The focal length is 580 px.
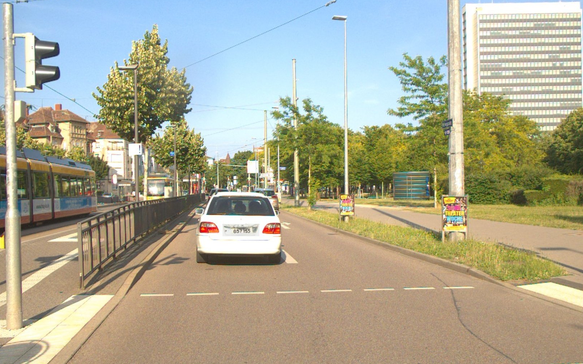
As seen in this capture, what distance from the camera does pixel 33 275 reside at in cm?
989

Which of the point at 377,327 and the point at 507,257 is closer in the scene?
the point at 377,327

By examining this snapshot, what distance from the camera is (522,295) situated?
8469 millimetres

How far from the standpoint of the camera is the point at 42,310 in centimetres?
737

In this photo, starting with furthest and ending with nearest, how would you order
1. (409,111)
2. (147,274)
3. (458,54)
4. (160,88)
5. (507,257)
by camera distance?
(409,111), (160,88), (458,54), (507,257), (147,274)

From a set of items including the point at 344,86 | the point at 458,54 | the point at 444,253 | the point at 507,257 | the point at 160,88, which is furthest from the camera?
the point at 344,86

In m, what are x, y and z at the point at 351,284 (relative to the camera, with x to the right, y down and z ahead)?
(0.98, 1.60, 9.56)

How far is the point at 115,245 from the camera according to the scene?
11640mm

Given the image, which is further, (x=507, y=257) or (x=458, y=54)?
(x=458, y=54)

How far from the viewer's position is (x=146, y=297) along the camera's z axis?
8.47 m

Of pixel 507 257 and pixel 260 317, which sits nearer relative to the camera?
pixel 260 317

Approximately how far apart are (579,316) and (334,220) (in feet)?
64.3

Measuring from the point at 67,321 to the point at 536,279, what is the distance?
725 centimetres

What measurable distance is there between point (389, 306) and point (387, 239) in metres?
9.27

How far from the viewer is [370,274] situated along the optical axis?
10.7 meters

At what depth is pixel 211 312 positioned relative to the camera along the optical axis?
7.43 m

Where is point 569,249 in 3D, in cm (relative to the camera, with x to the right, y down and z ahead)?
(606, 140, 1276)

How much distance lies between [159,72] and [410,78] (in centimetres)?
1941

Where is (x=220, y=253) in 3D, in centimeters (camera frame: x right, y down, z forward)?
(-134, 129, 1103)

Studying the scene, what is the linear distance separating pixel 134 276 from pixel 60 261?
2472mm

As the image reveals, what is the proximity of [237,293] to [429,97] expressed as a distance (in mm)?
27784

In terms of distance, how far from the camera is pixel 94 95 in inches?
754

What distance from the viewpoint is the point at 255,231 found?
11202mm
